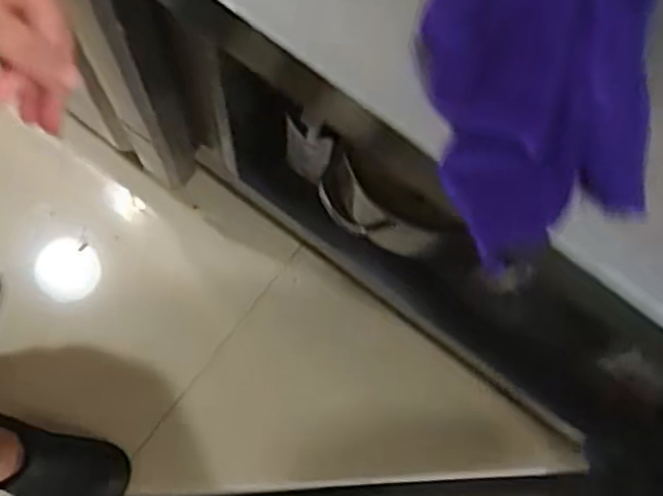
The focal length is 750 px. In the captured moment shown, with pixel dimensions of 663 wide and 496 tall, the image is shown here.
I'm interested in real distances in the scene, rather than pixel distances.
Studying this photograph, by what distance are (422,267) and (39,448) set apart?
24.34 inches

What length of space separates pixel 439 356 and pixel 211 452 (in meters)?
0.382

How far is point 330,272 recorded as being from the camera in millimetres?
1200

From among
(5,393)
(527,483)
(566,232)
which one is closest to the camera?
(566,232)

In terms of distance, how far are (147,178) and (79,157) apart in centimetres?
11.0

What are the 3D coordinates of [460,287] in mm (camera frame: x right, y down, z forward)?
(167, 51, 986)

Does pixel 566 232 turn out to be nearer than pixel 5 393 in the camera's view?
Yes

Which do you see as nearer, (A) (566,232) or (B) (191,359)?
(A) (566,232)

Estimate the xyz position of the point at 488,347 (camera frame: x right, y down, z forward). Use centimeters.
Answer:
(20.9, 13.3, 101.8)

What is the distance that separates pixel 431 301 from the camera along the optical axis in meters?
1.008

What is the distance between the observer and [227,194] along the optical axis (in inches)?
46.52

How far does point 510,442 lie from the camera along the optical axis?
1.171 metres

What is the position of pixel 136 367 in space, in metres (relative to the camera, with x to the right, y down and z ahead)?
(-0.299, 0.183, 1.144)

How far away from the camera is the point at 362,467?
3.768ft

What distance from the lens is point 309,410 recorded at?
3.819 ft

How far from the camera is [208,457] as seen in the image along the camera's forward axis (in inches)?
44.28

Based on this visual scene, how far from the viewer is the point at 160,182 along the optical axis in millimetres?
1193

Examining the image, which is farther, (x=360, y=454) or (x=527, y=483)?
(x=360, y=454)

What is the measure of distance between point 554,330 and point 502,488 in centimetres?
21.4

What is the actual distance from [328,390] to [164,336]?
0.270 metres

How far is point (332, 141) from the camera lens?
863mm

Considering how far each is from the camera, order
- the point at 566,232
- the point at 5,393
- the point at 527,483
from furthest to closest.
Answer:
the point at 5,393 > the point at 527,483 > the point at 566,232

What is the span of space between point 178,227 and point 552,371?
23.51 inches
